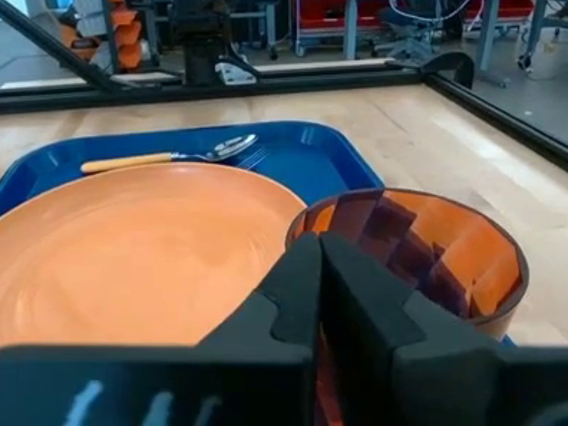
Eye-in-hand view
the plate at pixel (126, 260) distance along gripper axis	20.6 centimetres.
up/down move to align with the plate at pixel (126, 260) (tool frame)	Down 13.0 centimetres.
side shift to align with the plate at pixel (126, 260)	Left 11.9 centimetres.
